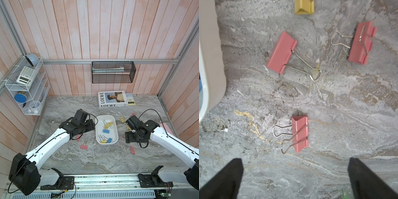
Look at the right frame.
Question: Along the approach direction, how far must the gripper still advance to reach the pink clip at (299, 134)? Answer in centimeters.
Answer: 8.9 cm

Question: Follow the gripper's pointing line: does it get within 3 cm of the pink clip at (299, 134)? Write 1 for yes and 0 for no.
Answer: 0

